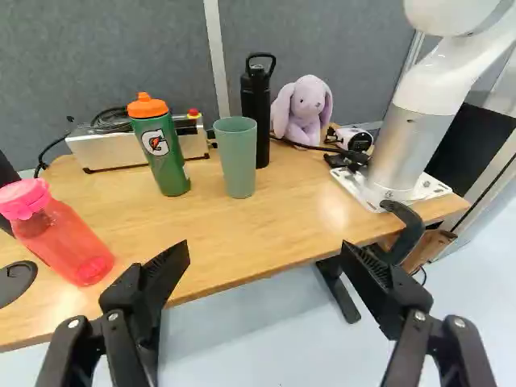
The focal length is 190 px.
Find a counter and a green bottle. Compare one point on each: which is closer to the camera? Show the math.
Counter: pixel (210, 238), depth ≈ 37.5 cm
Green bottle: pixel (165, 172), depth ≈ 42.2 cm
Depths: 37.5 < 42.2
Closer: counter
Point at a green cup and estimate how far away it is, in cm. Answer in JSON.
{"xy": [238, 162], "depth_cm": 39.2}
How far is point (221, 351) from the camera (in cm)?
78.5
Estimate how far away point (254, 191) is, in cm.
48.6
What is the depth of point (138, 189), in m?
0.488
